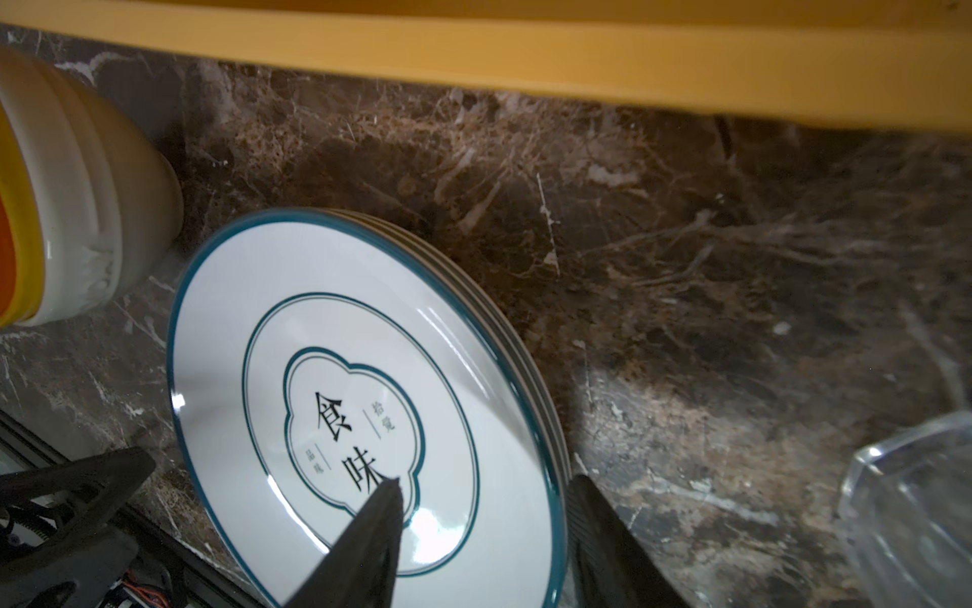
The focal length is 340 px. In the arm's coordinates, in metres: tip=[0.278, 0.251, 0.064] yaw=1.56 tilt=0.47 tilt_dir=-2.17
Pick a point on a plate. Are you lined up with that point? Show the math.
Plate: at (346, 376)
Going straight down, the gripper lands at: (506, 451)
Offset right in the picture ≈ -0.078 m
Offset up in the picture ≈ 0.007 m
Picture right, in the arm's axes = (cos(yaw), sin(yaw)) = (cos(1.56), sin(1.56)) = (0.011, 1.000)
Picture up, in the arm's axes = (-sin(yaw), cos(yaw)) = (-1.000, 0.011)
Move = offset right × picture right + offset up × picture up = -0.078 × (0.011, 1.000) + 0.007 × (-1.000, 0.011) = (-0.008, -0.078) m
New position = tip + move = (0.278, 0.251) + (-0.008, -0.078) = (0.270, 0.173) m
Distance to move = √((-0.008)² + (-0.078)²) = 0.078 m
Lined up (within 0.02 m)? 0.078 ≥ 0.02, so no
